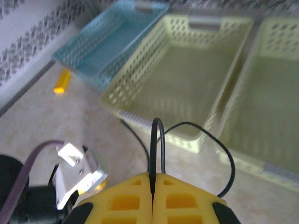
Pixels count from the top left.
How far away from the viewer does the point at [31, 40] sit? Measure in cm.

61.7

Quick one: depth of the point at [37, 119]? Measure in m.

0.503

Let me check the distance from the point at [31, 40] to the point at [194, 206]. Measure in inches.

29.4

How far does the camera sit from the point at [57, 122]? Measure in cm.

47.4

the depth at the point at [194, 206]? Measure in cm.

6.5

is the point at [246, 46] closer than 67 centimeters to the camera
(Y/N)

Y.

